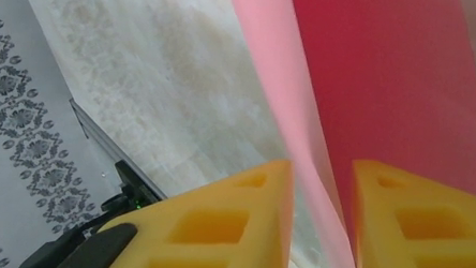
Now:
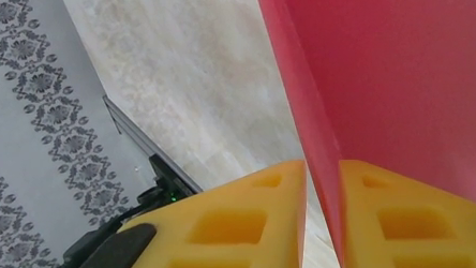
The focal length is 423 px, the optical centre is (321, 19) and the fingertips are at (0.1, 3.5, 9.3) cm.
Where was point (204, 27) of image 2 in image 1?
[166, 34]
